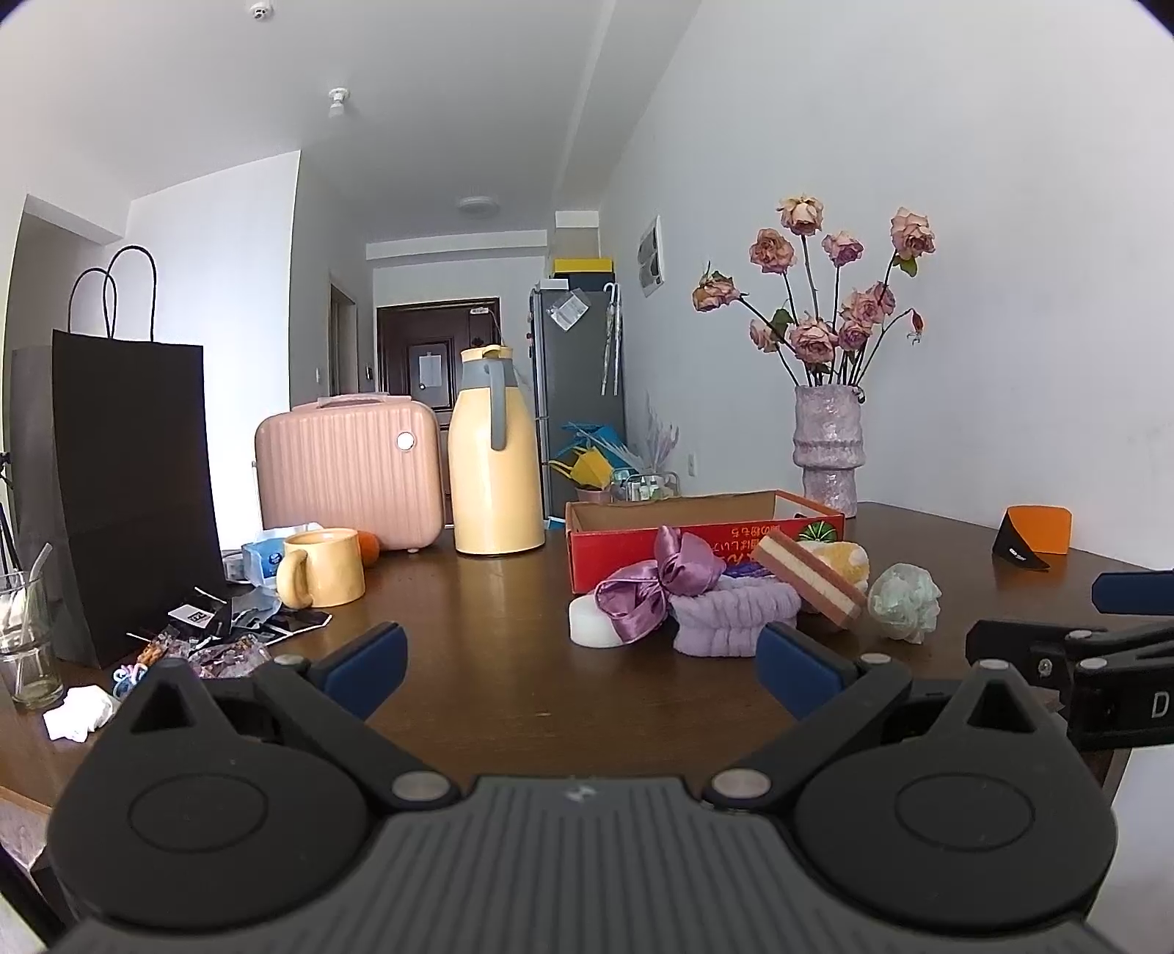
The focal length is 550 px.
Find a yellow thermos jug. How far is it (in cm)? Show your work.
Position in the image: (495, 475)
Edges: (448, 454), (536, 446)
Span in pixels = √((536 - 448)² + (454 - 446)²) = 88 px
Real span ≈ 13.3 cm
Distance = focal length × real span / span in pixels = 550 × 13.3 / 88 = 83.1 cm
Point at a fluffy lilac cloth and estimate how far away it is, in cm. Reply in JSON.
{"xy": [723, 621], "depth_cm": 41.5}
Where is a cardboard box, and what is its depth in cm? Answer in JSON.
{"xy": [609, 538], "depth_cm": 59.7}
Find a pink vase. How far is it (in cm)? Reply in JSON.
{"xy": [829, 435], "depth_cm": 89.7}
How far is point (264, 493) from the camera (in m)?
0.761
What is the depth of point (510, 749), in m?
0.302
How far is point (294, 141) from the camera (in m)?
2.374
